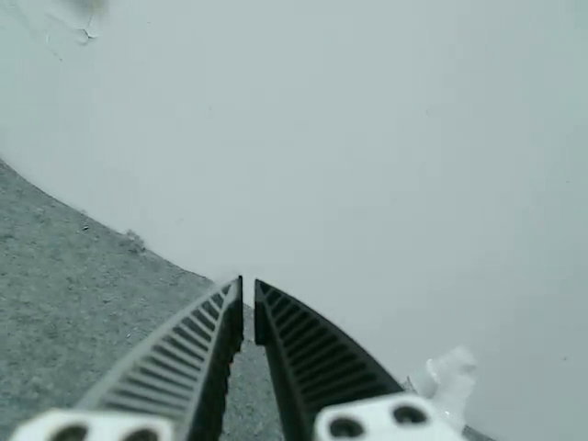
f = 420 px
which of the point at (165, 332) and the point at (558, 373) does the camera see from farther away
=> The point at (558, 373)
Work out how far the point at (188, 130) is from the camera's viewpoint.
=> 413 mm
Looking at this photo, what's the depth of the point at (134, 118)?
=> 417 mm
What's the distance between the point at (558, 373) and the point at (119, 50)?
=> 549 mm
Estimate how far the point at (53, 68) lies from the point at (188, 130) in the physical scene.
=> 147 mm
Based on this photo, what's the distance between the point at (304, 252) and the point at (134, 118)?
=> 220 mm
How far away from the viewer does the point at (304, 252) sit?
=> 441 mm
